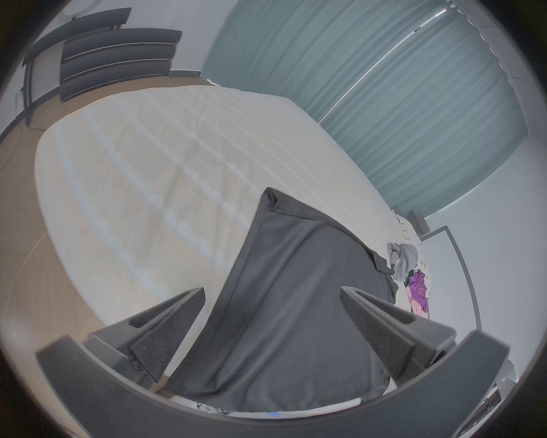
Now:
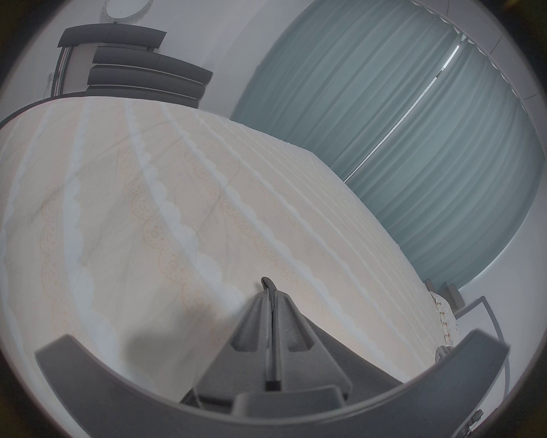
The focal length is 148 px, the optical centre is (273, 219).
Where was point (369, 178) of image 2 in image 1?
[340, 119]
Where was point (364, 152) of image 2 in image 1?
[336, 96]
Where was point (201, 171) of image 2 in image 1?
[237, 130]
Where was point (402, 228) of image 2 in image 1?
[370, 161]
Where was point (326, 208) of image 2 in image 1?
[297, 143]
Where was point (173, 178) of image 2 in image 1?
[231, 135]
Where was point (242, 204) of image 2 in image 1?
[258, 143]
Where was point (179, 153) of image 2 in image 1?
[224, 123]
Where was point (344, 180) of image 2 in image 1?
[319, 121]
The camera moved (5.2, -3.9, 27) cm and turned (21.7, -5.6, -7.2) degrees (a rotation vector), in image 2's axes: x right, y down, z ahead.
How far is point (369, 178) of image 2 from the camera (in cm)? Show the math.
Match in image 1: (340, 119)
Lens distortion: too large to triangulate
Depth ~ 109.4 cm
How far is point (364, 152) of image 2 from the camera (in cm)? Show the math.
Match in image 1: (336, 96)
Lens distortion: too large to triangulate
Depth ~ 106.0 cm
